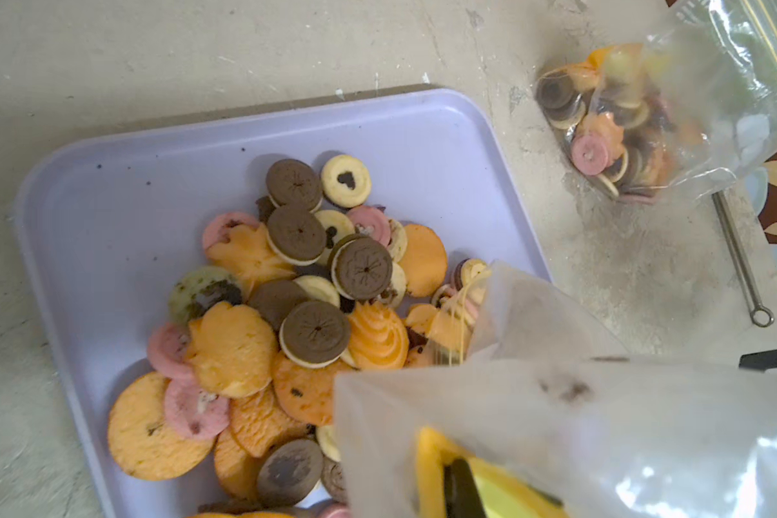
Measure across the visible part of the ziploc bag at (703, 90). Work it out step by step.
Real size ≈ 13.0 cm
Edge pixels: (661, 25), (752, 167)
Size in the image = √((752 − 661)² + (167 − 25)²) = 169 px
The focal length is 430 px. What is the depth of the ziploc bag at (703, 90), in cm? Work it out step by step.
Distance = focal length × real size ÷ size in the image = 430 × 13.0 ÷ 169 = 33.1 cm
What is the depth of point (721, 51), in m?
0.280
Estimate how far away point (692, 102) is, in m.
0.317
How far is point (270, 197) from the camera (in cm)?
22.8
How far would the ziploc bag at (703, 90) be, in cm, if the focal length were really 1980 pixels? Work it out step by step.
Distance = focal length × real size ÷ size in the image = 1980 × 13.0 ÷ 169 = 152.3 cm
